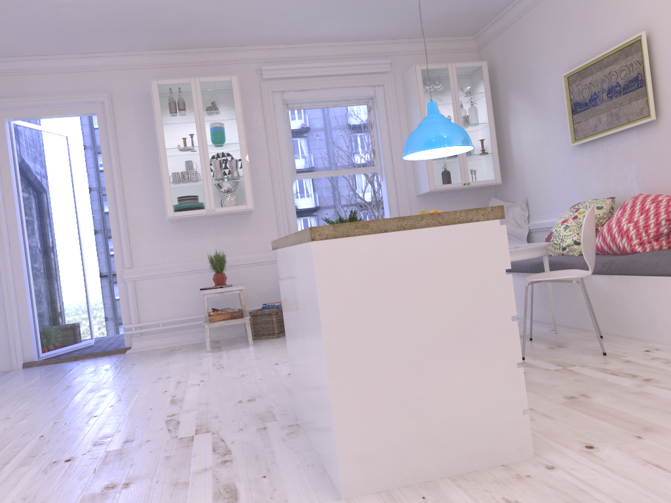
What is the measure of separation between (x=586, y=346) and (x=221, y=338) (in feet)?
11.6

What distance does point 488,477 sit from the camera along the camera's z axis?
1.82 metres

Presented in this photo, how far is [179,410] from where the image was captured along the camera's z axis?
3.14m

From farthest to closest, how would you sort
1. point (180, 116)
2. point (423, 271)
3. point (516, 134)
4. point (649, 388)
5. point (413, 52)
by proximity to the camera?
point (413, 52)
point (516, 134)
point (180, 116)
point (649, 388)
point (423, 271)

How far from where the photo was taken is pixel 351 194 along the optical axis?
31.7ft

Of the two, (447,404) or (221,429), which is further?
(221,429)

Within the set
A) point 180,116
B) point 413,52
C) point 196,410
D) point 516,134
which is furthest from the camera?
point 413,52

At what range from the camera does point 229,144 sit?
556 centimetres

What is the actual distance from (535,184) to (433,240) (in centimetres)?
429

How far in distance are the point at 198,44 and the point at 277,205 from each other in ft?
5.79

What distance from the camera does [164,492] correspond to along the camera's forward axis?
2.01 metres

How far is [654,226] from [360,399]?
9.64 feet

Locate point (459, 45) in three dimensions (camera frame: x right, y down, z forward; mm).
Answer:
(1387, -2301, 6489)

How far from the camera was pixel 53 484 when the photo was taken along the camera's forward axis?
2232mm

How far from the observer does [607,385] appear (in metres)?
2.64

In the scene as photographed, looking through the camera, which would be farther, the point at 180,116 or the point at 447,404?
the point at 180,116

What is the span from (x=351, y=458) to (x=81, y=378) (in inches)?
135

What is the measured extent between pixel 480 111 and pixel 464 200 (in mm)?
980

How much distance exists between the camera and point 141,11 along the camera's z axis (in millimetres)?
4849

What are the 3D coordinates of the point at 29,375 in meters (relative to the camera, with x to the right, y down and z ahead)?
(-2.65, 1.07, 5.02)

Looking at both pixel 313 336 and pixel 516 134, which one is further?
pixel 516 134

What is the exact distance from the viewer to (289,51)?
6081mm

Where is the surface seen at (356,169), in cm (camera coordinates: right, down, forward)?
(23, -90, 637)
